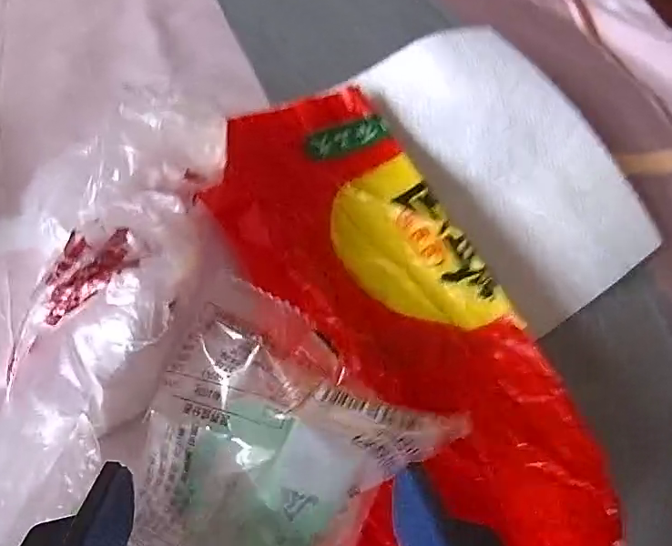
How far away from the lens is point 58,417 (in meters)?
0.12

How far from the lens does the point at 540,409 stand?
0.516 feet

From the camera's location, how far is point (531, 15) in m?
0.38

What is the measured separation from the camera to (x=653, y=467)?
18.0cm

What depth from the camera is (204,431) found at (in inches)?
4.53

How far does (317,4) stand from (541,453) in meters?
0.27

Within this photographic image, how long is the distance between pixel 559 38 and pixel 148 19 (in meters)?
0.28

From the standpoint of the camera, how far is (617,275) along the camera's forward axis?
222 millimetres

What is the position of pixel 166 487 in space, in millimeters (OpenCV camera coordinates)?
(-36, 46, 109)

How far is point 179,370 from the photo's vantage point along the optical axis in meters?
0.13

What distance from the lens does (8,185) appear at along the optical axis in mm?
181

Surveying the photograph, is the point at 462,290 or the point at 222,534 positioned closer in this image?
the point at 222,534

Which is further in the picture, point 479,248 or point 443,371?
point 479,248

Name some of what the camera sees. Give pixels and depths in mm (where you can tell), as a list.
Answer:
- white paper napkin [512, 165]: 232 mm
- clear crinkled plastic wrapper [239, 464]

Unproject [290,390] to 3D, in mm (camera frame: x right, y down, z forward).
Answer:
(-10, 26, 123)

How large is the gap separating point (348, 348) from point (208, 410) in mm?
54

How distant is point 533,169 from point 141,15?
0.21 m

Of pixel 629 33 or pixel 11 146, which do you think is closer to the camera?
pixel 11 146
